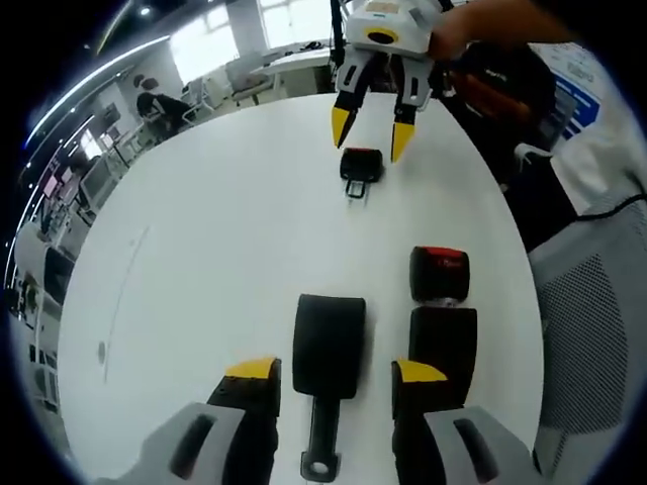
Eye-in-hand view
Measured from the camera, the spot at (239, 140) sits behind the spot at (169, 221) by 83 mm.
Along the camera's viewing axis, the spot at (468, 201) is 212 mm out.
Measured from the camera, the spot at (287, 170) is 261 mm away.
